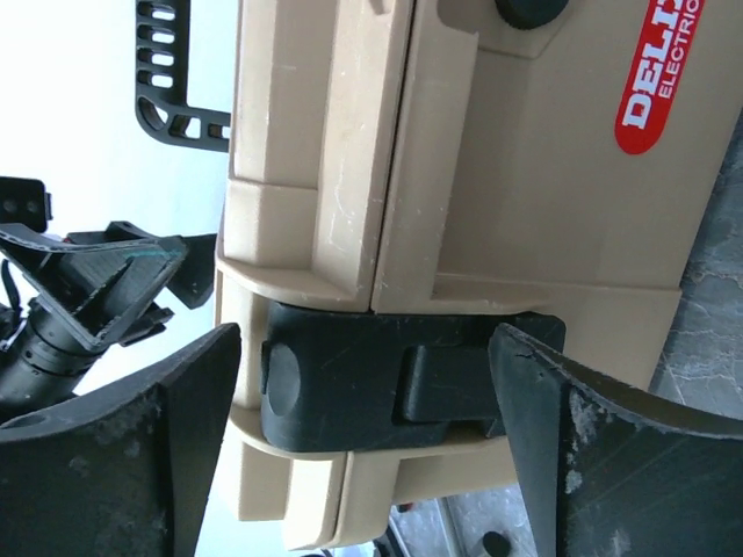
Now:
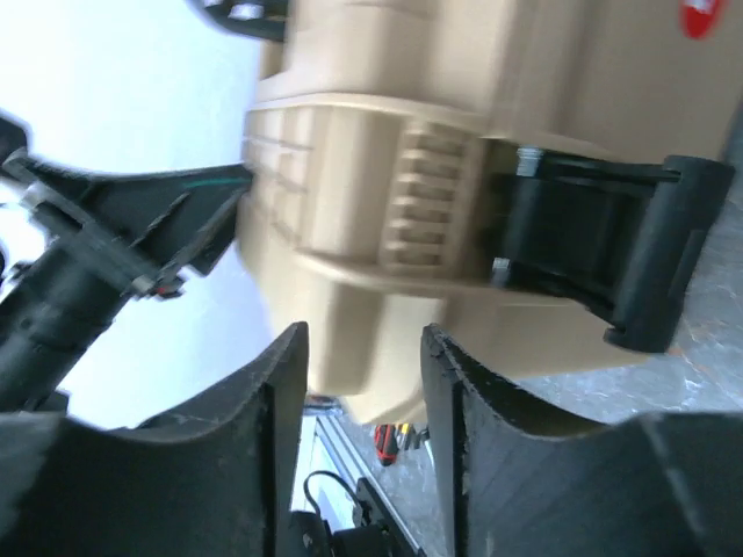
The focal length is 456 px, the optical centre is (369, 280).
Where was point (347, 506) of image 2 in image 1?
[370, 544]
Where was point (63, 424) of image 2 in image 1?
on the gripper
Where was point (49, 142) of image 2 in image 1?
[84, 189]
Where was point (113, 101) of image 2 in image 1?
[140, 147]
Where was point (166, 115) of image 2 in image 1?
[190, 157]
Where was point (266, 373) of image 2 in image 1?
on the gripper
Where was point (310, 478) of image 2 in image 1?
hidden
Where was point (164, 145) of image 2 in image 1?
[188, 186]
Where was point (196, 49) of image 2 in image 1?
[217, 92]
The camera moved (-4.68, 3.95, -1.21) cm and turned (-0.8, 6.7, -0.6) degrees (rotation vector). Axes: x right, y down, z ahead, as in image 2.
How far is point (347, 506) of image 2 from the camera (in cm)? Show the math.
In image 1: (370, 544)
Lens distortion: small
Corrected for the turn = (370, 544) rotated by (0.8, -6.7, 0.6) degrees = (314, 537)
Disparity in x = 314 - 347 = -33 px
Pixels from centre = 314 - 369 = -55 px
Depth = (focal length * move right - pixels from centre * move ahead) / disparity = (456 * (-4.68) - (-55) * (-1.21)) / (-33) = (-2134.08 - 66.55) / (-33) = -2200.63 / (-33) = 66.7 cm
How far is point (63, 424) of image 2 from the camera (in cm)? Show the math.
In image 1: it moves with the camera, so can't triangulate
Estimated depth: about 3.6 cm
